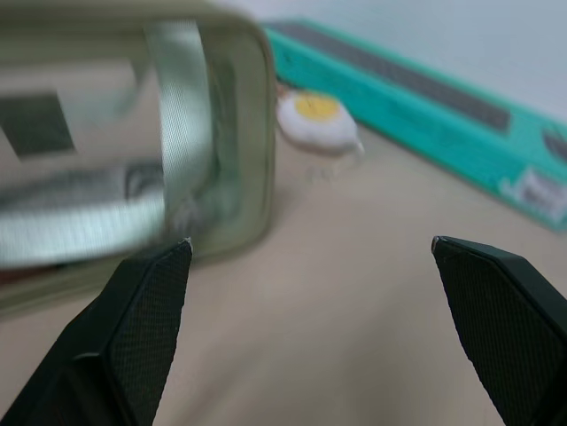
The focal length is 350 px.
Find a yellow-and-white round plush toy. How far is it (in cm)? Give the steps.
Position in the image: (314, 120)
Edge pixels: (315, 150), (325, 95)
Span in pixels = √((325 - 315)² + (150 - 95)²) = 56 px
Real span ≈ 6.1 cm
Depth = focal length · real span / span in pixels = 350 · 6.1 / 56 = 38.1 cm
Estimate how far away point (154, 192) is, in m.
0.192
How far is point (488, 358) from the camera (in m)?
0.075
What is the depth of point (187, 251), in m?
0.098
